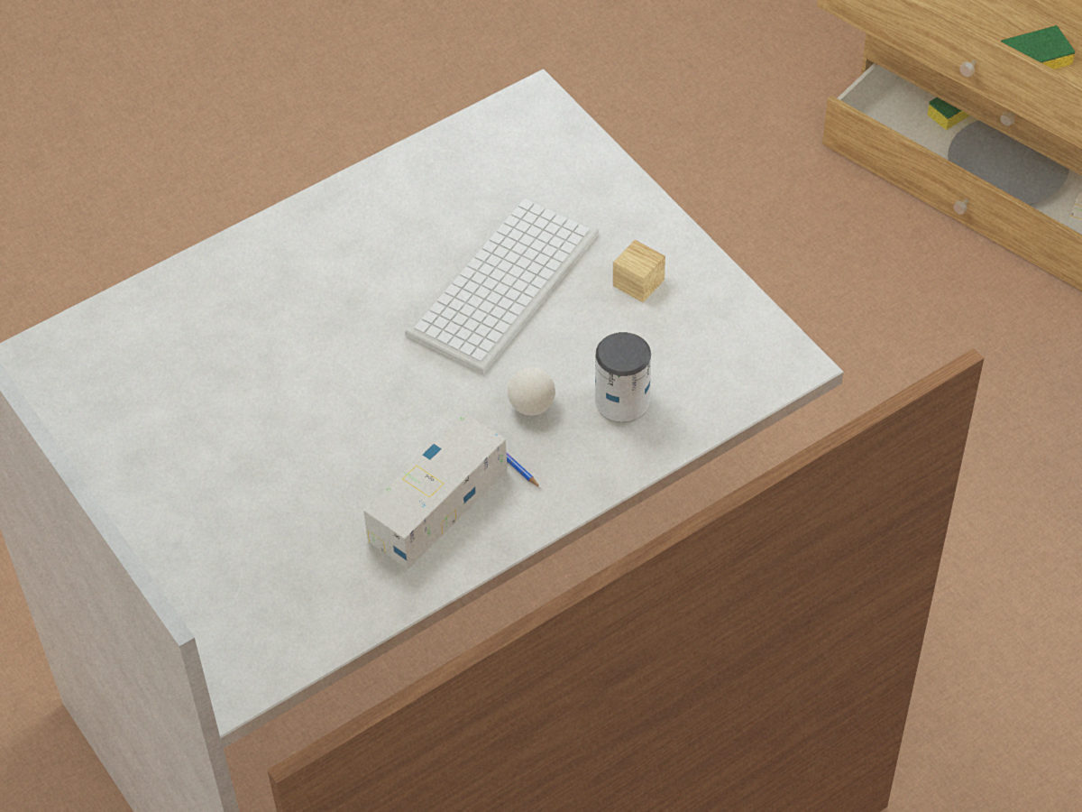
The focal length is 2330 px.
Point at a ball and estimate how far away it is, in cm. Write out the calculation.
Pixel: (531, 391)
Opposite edges: (531, 367), (531, 414)
Size in the image = 414 − 367 = 47 px
True size ≈ 6.3 cm
Depth = focal length × true size / size in the image = 2330 × 6.3 / 47 = 312.3 cm
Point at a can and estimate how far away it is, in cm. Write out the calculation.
Pixel: (622, 376)
Opposite edges: (623, 332), (623, 421)
Size in the image = 421 − 332 = 89 px
True size ≈ 12.4 cm
Depth = focal length × true size / size in the image = 2330 × 12.4 / 89 = 324.6 cm
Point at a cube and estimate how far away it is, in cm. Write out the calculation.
Pixel: (638, 271)
Opposite edges: (626, 292), (651, 248)
Size in the image = √((651 − 626)² + (292 − 248)²) = 51 px
True size ≈ 7.0 cm
Depth = focal length × true size / size in the image = 2330 × 7.0 / 51 = 319.8 cm
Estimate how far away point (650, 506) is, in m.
4.186
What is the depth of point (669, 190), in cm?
464.7
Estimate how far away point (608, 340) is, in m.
3.088
